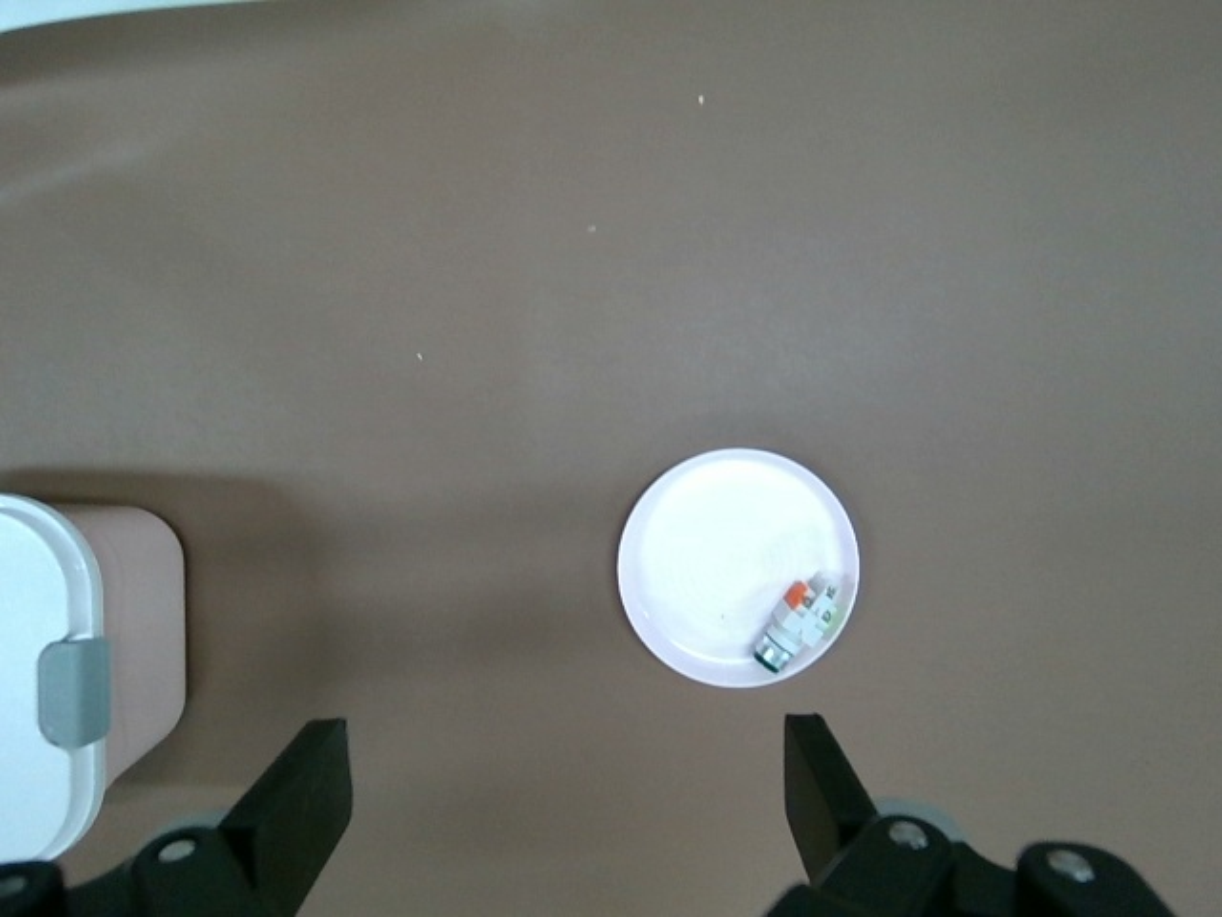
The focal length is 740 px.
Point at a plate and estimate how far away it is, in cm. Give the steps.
Location: (736, 524)
Edges: (619, 568), (858, 568)
Size in the image = 858 - 619 = 239 px
Actual size ~ 18.4 cm
Depth = focal length * actual size / size in the image = 740 * 18.4 / 239 = 57.0 cm
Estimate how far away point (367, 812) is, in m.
0.606
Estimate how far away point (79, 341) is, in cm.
59.4
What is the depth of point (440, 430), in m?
0.588
